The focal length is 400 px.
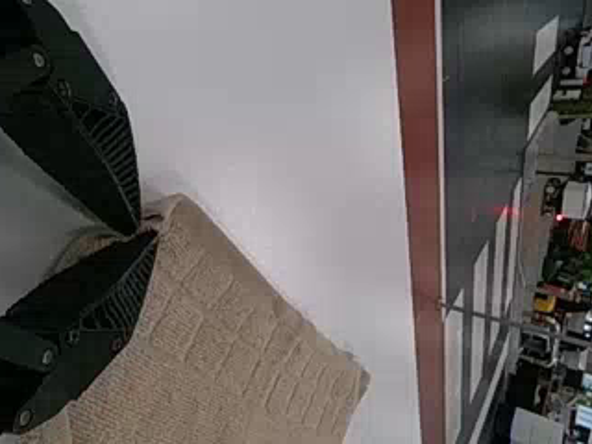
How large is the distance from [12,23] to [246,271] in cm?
16.6

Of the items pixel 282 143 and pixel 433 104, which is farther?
pixel 433 104

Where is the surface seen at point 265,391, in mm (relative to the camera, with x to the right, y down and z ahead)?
(-21, 118, 280)

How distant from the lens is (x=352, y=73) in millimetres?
308

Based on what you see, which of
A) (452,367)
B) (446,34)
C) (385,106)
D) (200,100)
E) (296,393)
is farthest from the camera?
(452,367)

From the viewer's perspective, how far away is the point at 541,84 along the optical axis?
6.065m

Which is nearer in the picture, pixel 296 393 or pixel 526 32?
pixel 296 393

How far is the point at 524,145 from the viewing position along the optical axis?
18.577ft

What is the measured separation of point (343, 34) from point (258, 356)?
0.235m

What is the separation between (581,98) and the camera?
7365 mm

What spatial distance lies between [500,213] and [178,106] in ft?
17.649

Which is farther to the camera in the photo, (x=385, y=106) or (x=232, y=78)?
(x=385, y=106)

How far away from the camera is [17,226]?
0.473ft

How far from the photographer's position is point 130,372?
196 millimetres

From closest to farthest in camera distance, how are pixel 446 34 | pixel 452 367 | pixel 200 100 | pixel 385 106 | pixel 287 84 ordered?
pixel 200 100 → pixel 287 84 → pixel 385 106 → pixel 446 34 → pixel 452 367

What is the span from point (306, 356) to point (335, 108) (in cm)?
19.1

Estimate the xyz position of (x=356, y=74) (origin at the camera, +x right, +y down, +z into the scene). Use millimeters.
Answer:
(47, -115, 311)

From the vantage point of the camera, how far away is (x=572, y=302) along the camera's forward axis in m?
8.545

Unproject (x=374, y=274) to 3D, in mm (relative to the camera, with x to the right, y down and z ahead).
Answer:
(76, 51, 391)

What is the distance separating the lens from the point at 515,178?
540.0 cm

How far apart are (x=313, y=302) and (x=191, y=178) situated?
0.499 ft

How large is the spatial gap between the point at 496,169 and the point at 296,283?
4.793 m

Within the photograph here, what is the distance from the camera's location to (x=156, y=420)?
21.1cm
